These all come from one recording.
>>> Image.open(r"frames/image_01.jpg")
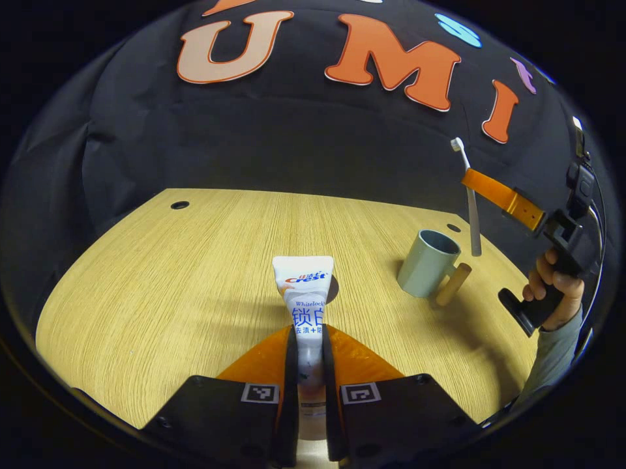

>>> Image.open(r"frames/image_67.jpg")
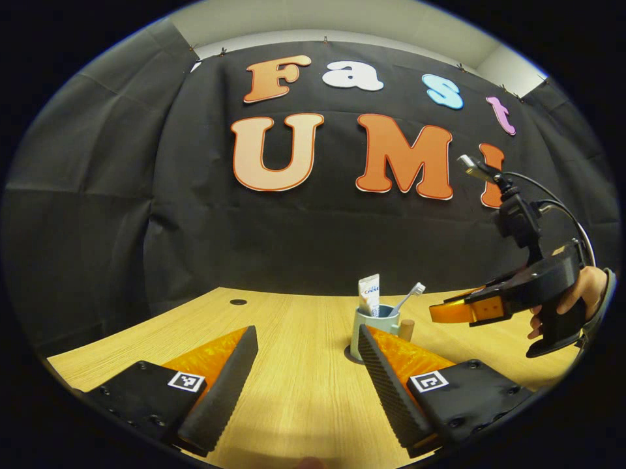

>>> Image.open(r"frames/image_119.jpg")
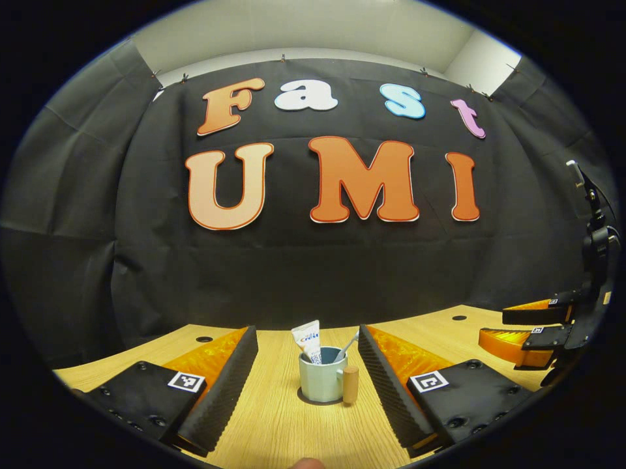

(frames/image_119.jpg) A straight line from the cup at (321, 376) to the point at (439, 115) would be 108.8 cm long.
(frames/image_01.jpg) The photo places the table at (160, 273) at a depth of 26.0 cm.
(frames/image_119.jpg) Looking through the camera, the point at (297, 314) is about 62.3 cm away.
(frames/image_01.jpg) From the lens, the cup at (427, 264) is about 26.4 cm away.
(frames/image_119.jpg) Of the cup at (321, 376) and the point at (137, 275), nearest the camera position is the cup at (321, 376).
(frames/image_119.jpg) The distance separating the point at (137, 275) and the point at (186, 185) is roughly 39.6 cm.
